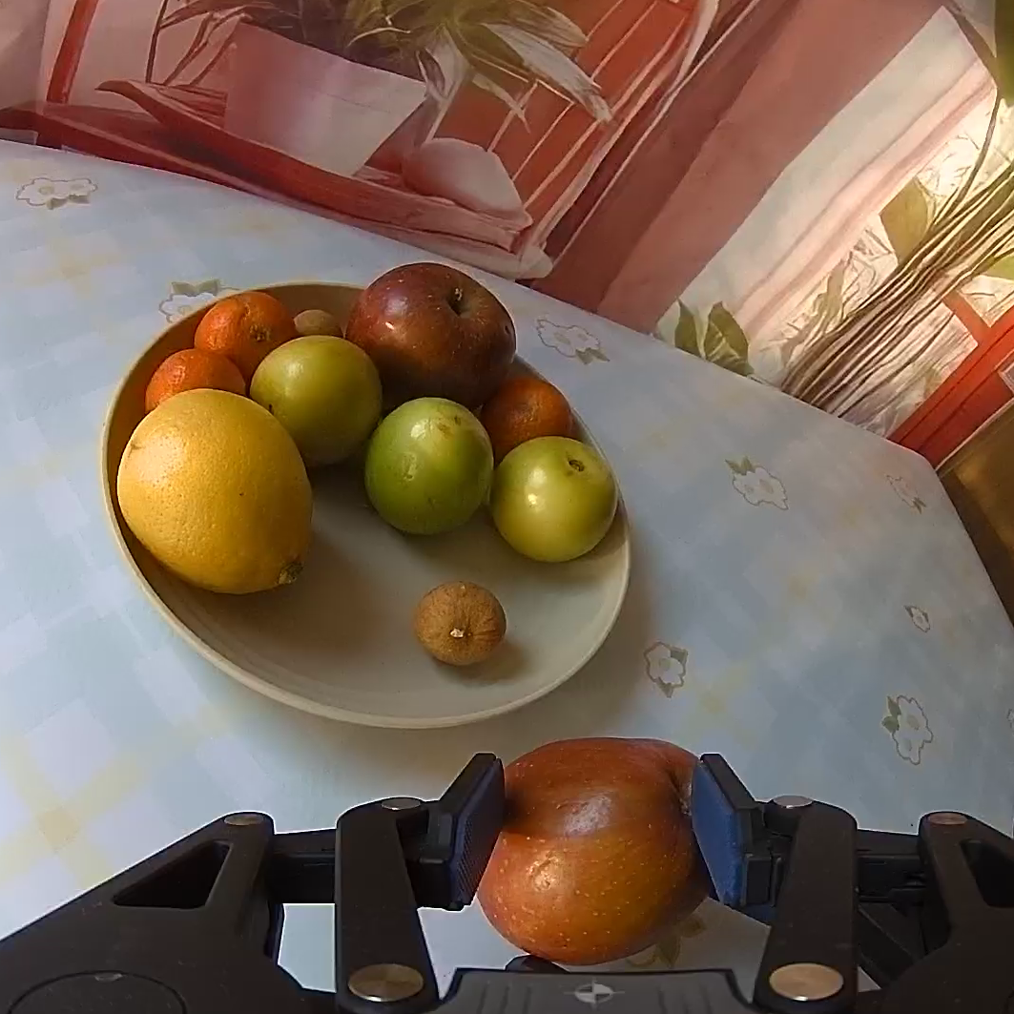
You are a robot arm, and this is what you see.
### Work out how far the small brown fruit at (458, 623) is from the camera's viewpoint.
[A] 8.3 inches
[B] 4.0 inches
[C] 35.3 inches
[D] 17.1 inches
[A]

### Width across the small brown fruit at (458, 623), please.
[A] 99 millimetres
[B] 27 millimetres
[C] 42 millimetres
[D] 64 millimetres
[B]

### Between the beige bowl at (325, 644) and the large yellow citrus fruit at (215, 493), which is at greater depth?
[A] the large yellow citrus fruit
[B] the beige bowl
[B]

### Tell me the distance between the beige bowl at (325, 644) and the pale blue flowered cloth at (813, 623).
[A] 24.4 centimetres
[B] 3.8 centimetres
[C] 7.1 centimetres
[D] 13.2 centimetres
[A]

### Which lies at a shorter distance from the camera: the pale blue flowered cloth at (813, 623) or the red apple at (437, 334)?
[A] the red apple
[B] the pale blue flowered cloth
[A]

